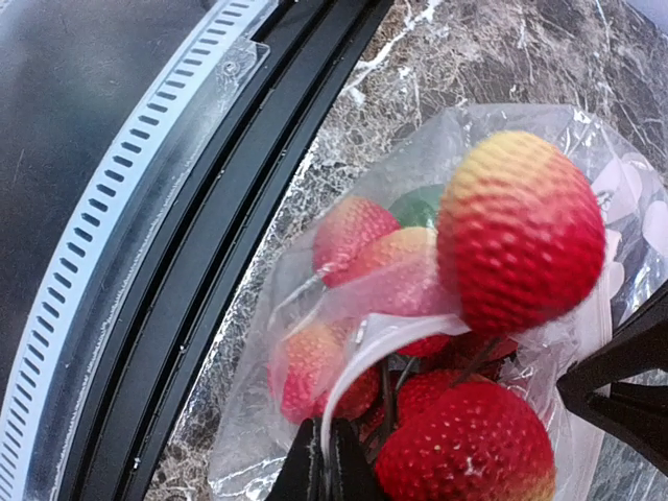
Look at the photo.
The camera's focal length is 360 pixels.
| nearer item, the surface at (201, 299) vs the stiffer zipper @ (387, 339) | The stiffer zipper @ (387, 339) |
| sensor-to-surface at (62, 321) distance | 18 cm |
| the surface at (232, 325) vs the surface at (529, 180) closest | The surface at (529, 180) |
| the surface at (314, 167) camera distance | 21 cm |
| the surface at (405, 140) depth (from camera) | 21 cm |
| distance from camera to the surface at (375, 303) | 10 cm |
